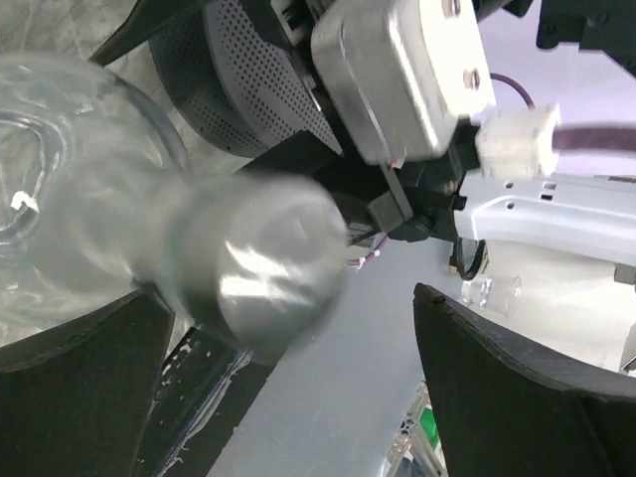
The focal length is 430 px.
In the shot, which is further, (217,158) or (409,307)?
(409,307)

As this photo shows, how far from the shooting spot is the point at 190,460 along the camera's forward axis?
374 millimetres

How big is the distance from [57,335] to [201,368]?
297 millimetres

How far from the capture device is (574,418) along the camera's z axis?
0.193ft

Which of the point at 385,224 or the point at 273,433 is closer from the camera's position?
the point at 385,224

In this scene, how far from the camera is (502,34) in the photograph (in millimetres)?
558

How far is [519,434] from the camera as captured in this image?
0.075m

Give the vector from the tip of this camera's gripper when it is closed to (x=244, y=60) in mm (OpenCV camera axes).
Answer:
(-38, -133, 125)

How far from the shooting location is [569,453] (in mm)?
61

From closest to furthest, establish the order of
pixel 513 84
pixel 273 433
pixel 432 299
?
pixel 432 299
pixel 273 433
pixel 513 84

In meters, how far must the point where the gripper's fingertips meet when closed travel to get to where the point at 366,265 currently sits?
0.418

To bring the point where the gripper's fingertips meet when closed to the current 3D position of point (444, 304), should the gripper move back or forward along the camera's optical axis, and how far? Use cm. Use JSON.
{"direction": "back", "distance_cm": 3.0}

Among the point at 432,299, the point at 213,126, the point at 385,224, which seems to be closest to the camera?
the point at 432,299

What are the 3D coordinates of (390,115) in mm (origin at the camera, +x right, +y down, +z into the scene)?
(19, -32, 112)

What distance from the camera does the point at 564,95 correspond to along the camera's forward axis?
57.4cm

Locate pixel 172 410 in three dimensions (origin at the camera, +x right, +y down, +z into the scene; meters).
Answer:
(-0.122, 0.144, 0.354)

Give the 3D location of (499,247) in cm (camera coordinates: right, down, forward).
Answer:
(38.5, 2.0, 91.4)

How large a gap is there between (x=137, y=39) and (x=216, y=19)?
0.282ft

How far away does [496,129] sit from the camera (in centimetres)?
11.9

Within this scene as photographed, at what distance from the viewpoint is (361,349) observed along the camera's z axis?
1.926 feet

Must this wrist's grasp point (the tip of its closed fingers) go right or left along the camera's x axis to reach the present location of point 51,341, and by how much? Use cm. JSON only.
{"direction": "left", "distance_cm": 4.8}

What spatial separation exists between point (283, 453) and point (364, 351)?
0.568 feet

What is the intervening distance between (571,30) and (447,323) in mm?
138

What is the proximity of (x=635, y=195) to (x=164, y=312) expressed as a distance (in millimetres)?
343

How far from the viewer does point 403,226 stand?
1.300 feet

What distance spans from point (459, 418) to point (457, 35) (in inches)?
3.67

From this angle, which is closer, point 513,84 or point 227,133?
point 227,133
